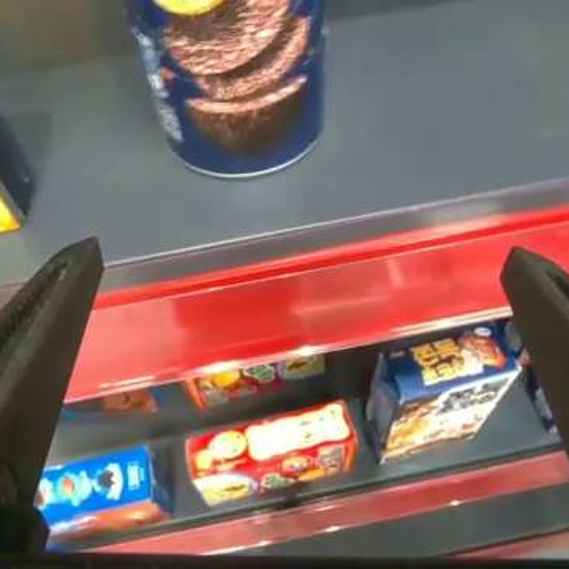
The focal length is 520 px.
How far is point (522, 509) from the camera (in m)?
0.680
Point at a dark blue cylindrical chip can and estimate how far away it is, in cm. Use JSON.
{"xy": [229, 79], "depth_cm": 16.1}
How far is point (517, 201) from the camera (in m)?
0.187
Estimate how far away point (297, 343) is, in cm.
19.0
